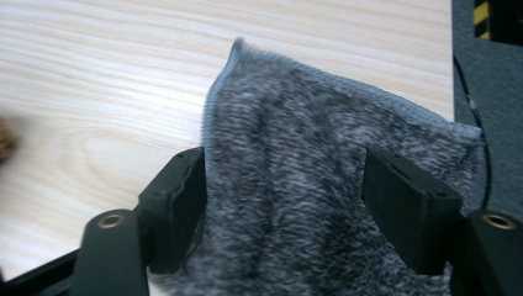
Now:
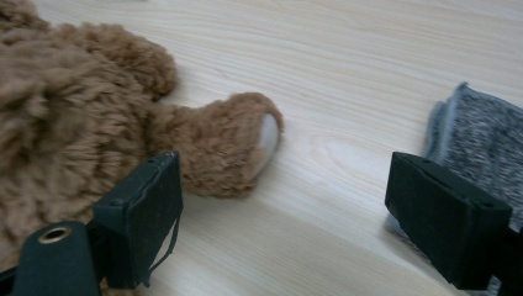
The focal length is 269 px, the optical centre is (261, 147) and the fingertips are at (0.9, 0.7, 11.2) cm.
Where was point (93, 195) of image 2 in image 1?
out of view
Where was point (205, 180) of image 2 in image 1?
out of view
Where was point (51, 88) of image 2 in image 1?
out of view
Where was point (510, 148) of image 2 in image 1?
[282, 125]
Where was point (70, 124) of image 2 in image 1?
out of view
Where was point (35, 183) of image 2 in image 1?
out of view
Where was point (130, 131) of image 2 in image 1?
out of view
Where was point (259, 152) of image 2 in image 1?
out of view
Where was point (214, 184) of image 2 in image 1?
out of view
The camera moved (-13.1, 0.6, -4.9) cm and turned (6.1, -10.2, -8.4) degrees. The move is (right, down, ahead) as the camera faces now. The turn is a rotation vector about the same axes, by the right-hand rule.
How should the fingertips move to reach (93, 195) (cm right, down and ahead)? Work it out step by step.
In image 1: out of view, so can't triangulate
Depth ~ 13.2 cm
Right of the camera = (x - centre x) * depth / focal length = (93 - 261) * 13.2 / 269 = -8.2 cm
Down from the camera = (y - centre y) * depth / focal length = (195 - 147) * 13.2 / 269 = 2.4 cm
Offset = (right, down, depth) - fingertips = (-8.2, 2.4, 13.2) - (0.9, 0.7, 11.2) = (-9.1, 1.7, 2.0) cm
Is that point where the fingertips would close? no
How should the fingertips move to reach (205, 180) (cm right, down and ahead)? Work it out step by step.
In image 1: out of view, so can't triangulate
Depth ~ 17.6 cm
Right of the camera = (x - centre x) * depth / focal length = (205 - 261) * 17.6 / 269 = -3.7 cm
Down from the camera = (y - centre y) * depth / focal length = (180 - 147) * 17.6 / 269 = 2.2 cm
Offset = (right, down, depth) - fingertips = (-3.7, 2.2, 17.6) - (0.9, 0.7, 11.2) = (-4.6, 1.5, 6.4) cm
Is that point where the fingertips would close? no
